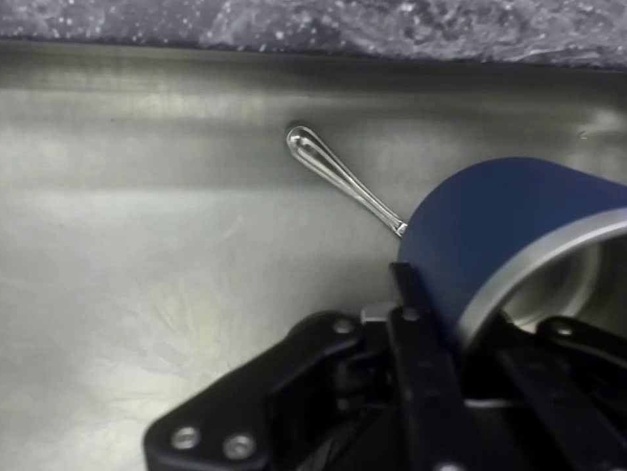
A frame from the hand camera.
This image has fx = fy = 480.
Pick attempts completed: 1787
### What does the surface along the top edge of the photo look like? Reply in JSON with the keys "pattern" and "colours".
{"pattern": "speckled and mottled, like stone", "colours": ["grey", "white"]}

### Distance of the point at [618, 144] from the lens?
34.0 cm

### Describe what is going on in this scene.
A black gripper is at a dark blue cup with a silver rim, which is tipped on its side over a metal surface that looks like the bottom of a sink. A shiny metal utensil handle pokes out from behind the cup. A speckled grey edge runs across the top of the view.

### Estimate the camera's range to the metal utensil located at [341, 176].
32.5 cm

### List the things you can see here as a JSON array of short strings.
["blue cup with a silver rim", "metal utensil handle", "black gripper", "metal sink surface", "speckled grey counter edge"]

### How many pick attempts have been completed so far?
1787 pick attempts

